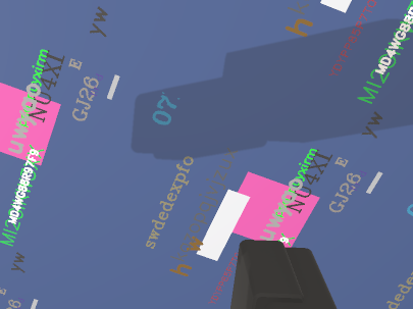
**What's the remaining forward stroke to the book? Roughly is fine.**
Something like 50 millimetres.

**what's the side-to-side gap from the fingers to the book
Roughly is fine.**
Estimate: 7 millimetres to the right.

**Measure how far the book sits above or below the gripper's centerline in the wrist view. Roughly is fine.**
Just 5 millimetres up.

